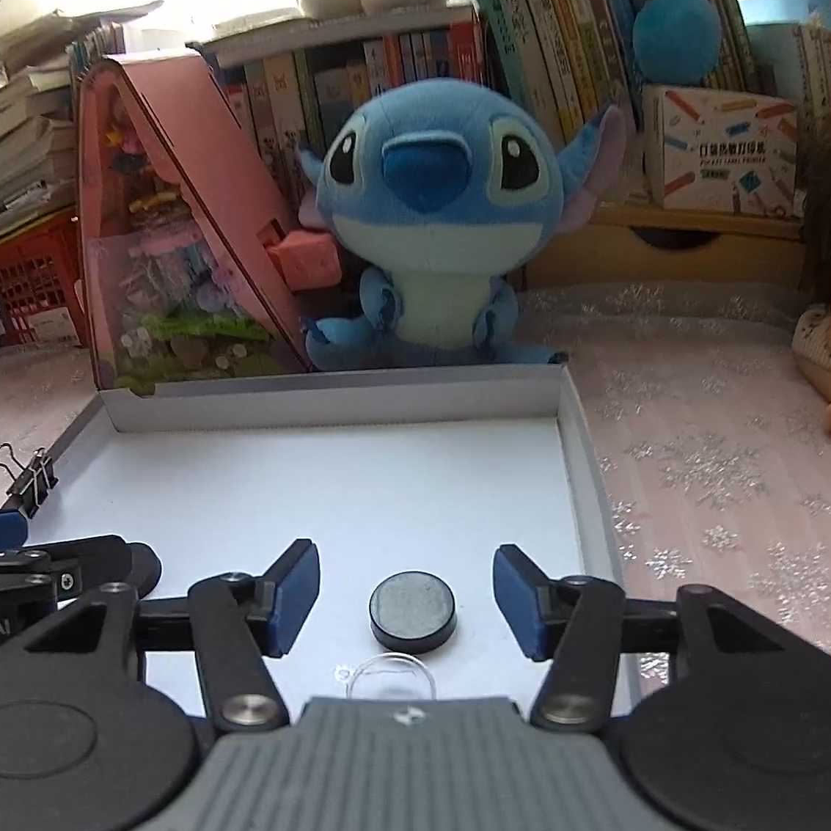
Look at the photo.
Which of the blue Stitch plush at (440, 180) or the solid black puck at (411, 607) survives longer if the picture is cropped downward from its top? the solid black puck
Turn the image upside down: which of the solid black puck or the blue Stitch plush would now appear lower? the blue Stitch plush
